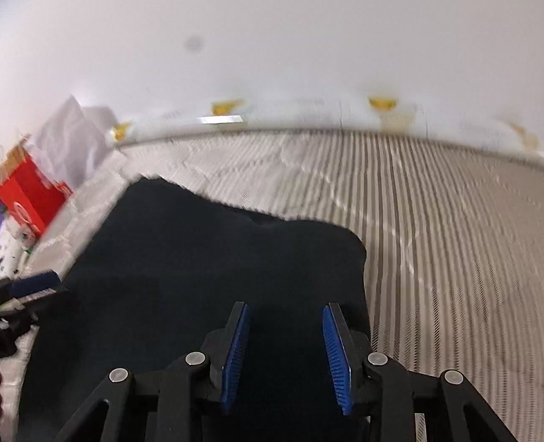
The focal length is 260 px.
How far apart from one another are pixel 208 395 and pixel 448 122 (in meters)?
0.415

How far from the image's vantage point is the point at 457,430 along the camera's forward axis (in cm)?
3.6

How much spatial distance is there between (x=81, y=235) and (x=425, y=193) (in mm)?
470

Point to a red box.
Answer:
[30,197]

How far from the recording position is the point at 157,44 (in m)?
0.361

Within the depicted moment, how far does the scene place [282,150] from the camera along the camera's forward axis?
352 mm

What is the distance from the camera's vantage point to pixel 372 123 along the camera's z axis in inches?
13.15

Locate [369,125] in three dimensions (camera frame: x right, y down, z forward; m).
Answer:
(0.137, -0.139, 0.337)

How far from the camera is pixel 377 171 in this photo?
29.0cm

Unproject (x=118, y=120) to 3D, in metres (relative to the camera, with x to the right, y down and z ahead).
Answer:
(-0.361, -0.242, 0.500)

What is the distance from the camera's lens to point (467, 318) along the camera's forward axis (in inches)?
6.08

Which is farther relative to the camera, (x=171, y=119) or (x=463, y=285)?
(x=171, y=119)

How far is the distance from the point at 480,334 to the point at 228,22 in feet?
1.644

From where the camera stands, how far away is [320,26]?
297mm

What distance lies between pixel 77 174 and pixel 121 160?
0.177 meters

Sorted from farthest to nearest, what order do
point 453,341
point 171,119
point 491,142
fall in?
1. point 171,119
2. point 491,142
3. point 453,341

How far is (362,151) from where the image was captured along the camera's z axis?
32.2cm

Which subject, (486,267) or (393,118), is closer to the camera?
(486,267)
